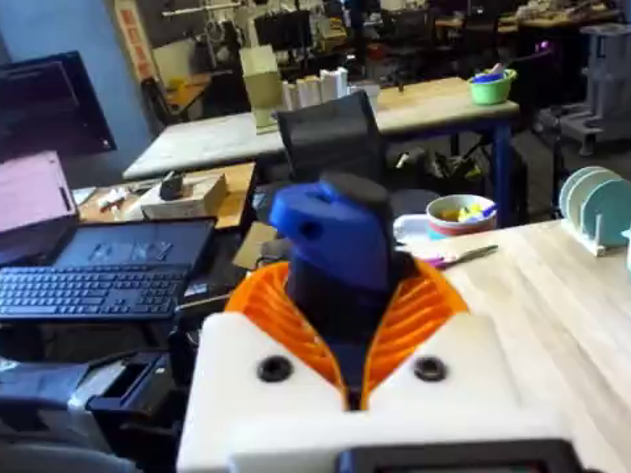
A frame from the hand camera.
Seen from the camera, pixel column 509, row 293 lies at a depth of 0.8 meters.
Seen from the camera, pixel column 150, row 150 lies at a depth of 2.3 meters.
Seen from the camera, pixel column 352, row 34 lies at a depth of 4.0 meters.
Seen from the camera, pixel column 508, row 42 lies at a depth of 3.9 meters.
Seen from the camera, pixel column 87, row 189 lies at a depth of 1.9 meters.
